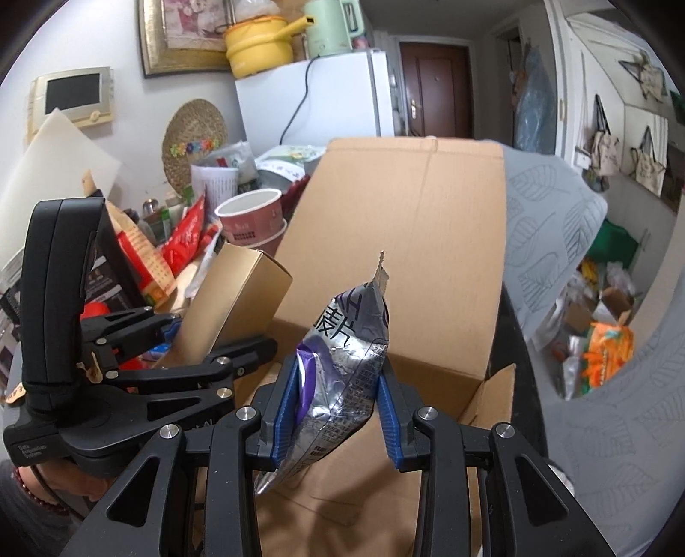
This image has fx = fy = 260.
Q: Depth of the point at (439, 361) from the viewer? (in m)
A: Maybe 0.194 m.
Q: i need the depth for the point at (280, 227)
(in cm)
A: Depth: 31.7 cm.
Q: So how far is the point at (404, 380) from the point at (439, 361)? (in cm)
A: I get 4.1 cm.
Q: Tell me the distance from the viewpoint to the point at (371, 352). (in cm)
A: It's about 9.7 cm away.
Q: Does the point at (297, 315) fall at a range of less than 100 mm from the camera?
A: no
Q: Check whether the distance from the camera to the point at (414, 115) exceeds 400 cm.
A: no
